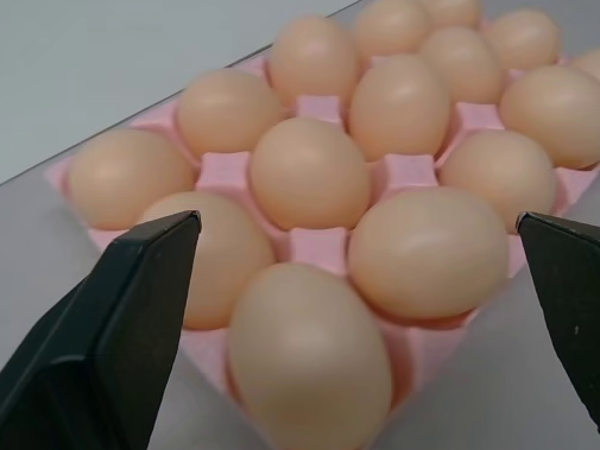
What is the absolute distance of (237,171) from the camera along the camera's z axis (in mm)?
160

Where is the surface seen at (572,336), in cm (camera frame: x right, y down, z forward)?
(4.9, 2.0, 8.3)

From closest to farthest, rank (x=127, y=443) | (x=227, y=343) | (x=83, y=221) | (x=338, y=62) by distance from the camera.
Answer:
(x=127, y=443) < (x=227, y=343) < (x=83, y=221) < (x=338, y=62)

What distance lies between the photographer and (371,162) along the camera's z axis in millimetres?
180

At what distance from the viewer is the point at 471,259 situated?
5.16 inches

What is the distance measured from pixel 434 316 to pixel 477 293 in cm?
1.4

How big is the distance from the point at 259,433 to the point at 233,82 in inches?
4.73

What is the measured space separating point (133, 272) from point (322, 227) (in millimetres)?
88

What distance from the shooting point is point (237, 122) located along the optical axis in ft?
0.552

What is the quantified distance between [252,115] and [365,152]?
45 millimetres

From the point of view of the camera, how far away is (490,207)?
14.4 cm

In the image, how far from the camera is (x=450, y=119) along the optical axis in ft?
0.612

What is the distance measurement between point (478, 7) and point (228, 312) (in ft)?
0.676

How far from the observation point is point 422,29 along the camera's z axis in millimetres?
211

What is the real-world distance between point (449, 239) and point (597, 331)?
5.7cm

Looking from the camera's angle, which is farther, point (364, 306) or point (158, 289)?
point (364, 306)

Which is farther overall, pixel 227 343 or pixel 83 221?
pixel 83 221

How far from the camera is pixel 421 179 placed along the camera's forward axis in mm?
162

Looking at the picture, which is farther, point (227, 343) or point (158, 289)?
point (227, 343)

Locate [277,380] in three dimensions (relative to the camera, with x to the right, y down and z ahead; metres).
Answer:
(-0.005, 0.037, 0.112)

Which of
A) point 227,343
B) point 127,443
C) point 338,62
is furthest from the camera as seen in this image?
point 338,62

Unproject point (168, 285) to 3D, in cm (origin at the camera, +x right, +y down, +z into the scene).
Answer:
(-2.3, 1.1, 8.4)

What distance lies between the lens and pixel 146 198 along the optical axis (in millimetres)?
150
